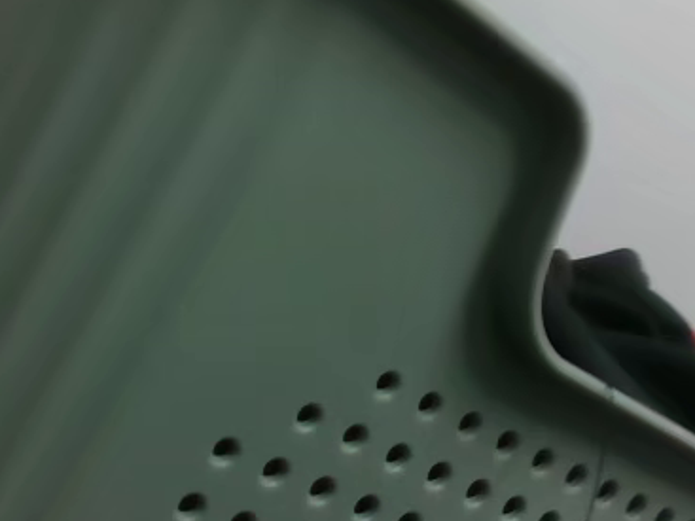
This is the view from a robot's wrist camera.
Find the distance between the surface at 612,182 and the surface at 385,184. Report lengths in metres. around 0.417 metres
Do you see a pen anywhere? nope
